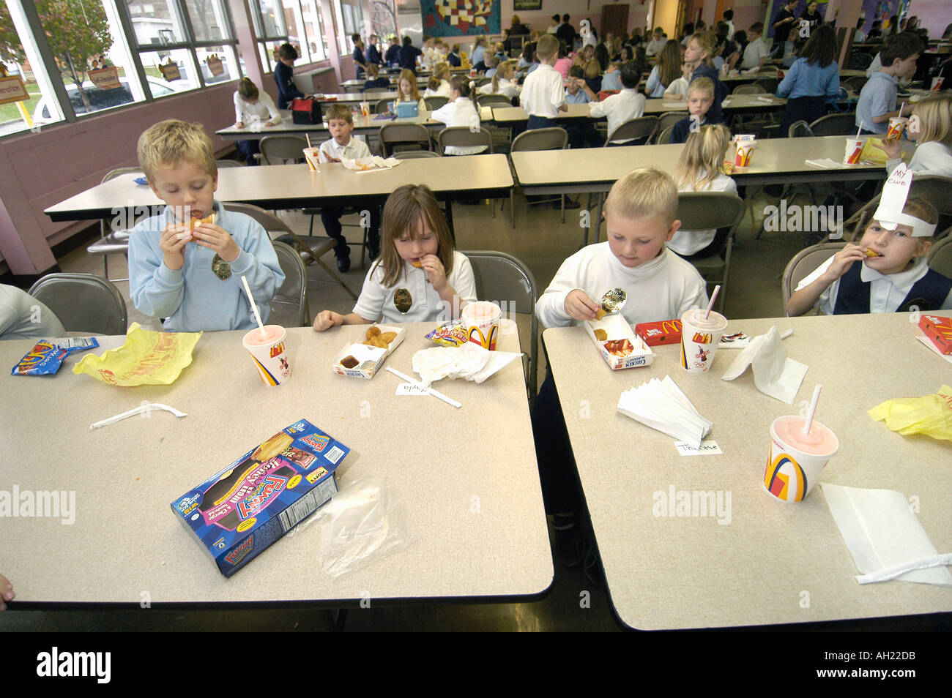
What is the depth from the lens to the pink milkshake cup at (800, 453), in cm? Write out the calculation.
Opposite edges: (797, 415), (797, 502)
Actual span across the view ≈ 15.1 cm
Span in the image = 502 − 415 = 87 px
Focal length ≈ 480 px
Distance from the camera = focal length × actual span ÷ span in the image = 480 × 15.1 ÷ 87 = 83.3 cm
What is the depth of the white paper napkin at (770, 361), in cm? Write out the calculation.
Opposite edges: (740, 351), (805, 375)
Actual span across the view ≈ 16.3 cm
Span in the image = √((805 − 740)² + (375 − 351)²) = 69 px
Distance from the camera = focal length × actual span ÷ span in the image = 480 × 16.3 ÷ 69 = 113.4 cm
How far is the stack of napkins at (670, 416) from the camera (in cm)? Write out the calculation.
Opposite edges: (622, 393), (708, 434)
Actual span across the view ≈ 20.8 cm
Span in the image = √((708 − 622)² + (434 − 393)²) = 95 px
Distance from the camera = focal length × actual span ÷ span in the image = 480 × 20.8 ÷ 95 = 105.1 cm
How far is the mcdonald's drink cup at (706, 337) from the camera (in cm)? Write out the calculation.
Opposite edges: (704, 309), (704, 372)
Actual span across the view ≈ 15.2 cm
Span in the image = 372 − 309 = 63 px
Distance from the camera = focal length × actual span ÷ span in the image = 480 × 15.2 ÷ 63 = 115.8 cm
